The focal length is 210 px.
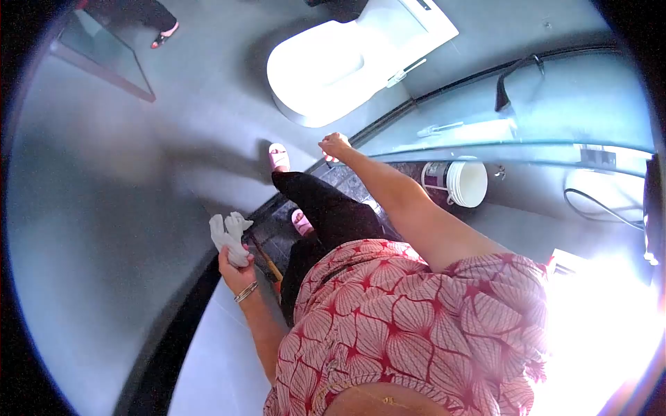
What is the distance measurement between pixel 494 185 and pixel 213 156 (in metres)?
1.58

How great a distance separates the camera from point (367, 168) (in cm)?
39.3

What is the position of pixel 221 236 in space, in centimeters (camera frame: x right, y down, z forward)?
(-25.6, 6.5, 43.6)

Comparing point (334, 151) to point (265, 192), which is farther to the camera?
point (265, 192)

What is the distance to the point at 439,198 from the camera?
1.24 metres

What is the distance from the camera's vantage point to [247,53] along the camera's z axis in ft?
2.98

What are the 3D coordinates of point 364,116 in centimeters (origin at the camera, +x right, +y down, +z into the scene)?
(19.0, -56.3, 123.2)

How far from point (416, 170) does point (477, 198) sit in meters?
0.49

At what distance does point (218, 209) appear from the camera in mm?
1025

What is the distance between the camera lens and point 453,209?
1.23 metres

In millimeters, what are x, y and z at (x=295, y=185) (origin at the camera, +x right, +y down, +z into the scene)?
(-139, -78, 759)

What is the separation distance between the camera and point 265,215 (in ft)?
3.89

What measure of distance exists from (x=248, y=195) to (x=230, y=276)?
2.599 ft

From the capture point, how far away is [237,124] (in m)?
1.02

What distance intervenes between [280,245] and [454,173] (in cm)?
105.1

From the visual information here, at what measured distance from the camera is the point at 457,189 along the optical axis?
1.03 metres

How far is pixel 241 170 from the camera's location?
42.28 inches

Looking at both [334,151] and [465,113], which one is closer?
[334,151]

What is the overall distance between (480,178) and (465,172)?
13.8cm

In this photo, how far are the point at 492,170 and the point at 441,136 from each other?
37.4 centimetres
